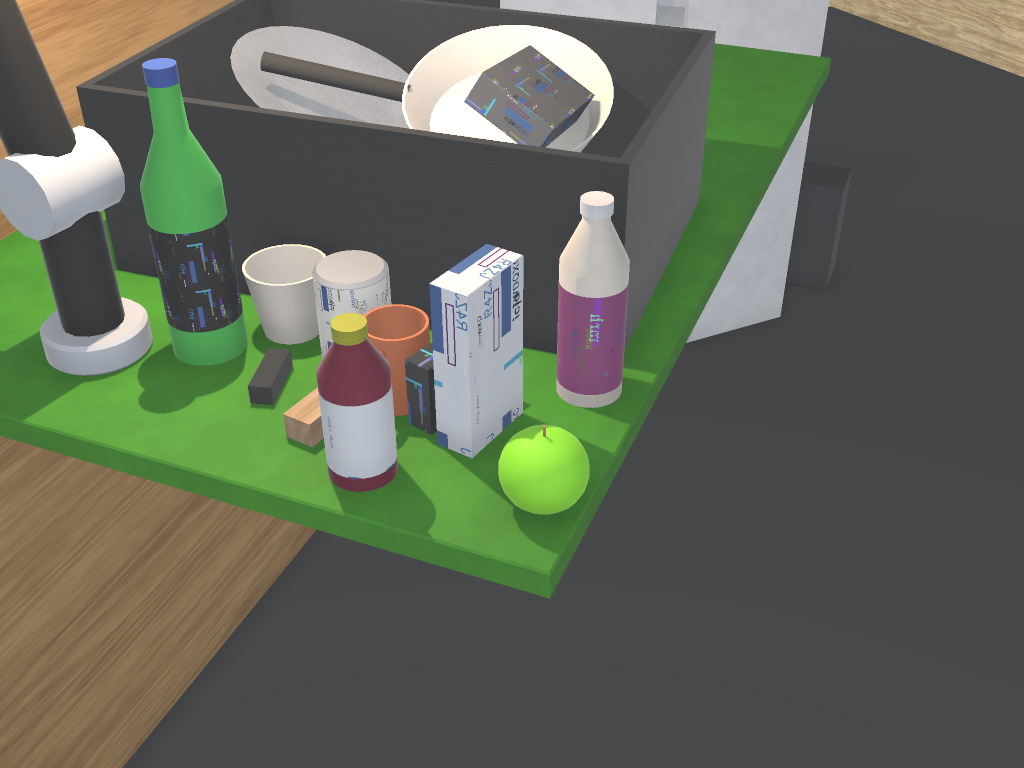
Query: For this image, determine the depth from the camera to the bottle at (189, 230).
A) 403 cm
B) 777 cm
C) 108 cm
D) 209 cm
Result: C) 108 cm
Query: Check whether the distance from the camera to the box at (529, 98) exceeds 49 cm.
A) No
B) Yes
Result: B) Yes
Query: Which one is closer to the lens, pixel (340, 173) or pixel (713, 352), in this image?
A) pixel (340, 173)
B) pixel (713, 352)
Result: A) pixel (340, 173)
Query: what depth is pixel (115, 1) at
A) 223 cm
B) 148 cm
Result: B) 148 cm
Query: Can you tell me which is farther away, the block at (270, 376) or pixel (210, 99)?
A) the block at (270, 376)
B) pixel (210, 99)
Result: B) pixel (210, 99)
